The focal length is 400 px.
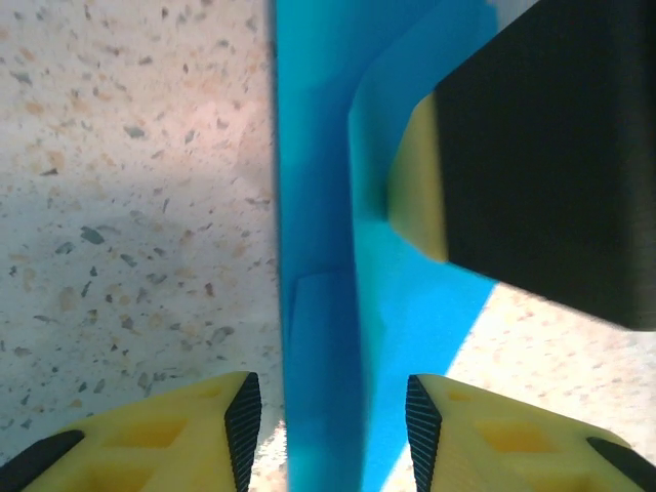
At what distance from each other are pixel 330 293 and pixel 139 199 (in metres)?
0.057

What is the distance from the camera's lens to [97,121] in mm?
92

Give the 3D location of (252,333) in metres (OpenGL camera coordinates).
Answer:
(-0.020, -0.024, -0.107)

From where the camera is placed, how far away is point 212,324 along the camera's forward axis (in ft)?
0.335

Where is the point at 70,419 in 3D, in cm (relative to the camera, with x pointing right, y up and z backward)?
(-5.7, -3.9, -8.7)

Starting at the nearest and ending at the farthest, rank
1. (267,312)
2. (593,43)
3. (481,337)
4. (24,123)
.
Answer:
(593,43)
(24,123)
(267,312)
(481,337)

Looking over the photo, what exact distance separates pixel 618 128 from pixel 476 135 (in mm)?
24

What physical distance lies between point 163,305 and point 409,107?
98 mm

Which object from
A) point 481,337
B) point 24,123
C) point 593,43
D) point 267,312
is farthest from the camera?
point 481,337

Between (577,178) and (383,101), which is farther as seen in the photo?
(383,101)

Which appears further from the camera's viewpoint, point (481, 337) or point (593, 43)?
point (481, 337)

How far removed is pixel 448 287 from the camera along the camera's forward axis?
5.45 inches

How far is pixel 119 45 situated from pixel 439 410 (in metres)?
0.106

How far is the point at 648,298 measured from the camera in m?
0.063

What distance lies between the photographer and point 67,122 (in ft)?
0.292

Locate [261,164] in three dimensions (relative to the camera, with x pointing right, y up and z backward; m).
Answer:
(-0.018, 0.022, -0.109)

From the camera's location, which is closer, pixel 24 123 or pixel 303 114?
pixel 24 123

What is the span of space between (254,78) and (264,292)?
2.31 inches

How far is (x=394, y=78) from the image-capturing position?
131 mm

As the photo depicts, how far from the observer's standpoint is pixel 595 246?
2.60 inches

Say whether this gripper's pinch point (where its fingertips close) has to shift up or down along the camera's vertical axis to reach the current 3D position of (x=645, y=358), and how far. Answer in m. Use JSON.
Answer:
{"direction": "down", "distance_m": 0.022}

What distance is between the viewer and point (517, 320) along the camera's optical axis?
0.505 ft

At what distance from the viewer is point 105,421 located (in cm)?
6.6

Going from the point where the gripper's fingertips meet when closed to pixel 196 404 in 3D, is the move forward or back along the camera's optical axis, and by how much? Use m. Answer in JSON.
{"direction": "back", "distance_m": 0.021}

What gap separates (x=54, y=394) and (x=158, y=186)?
52 millimetres

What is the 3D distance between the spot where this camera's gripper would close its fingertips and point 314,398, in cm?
2.4

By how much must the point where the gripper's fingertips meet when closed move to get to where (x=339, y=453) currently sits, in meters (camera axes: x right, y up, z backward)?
(0.002, -0.028, -0.025)
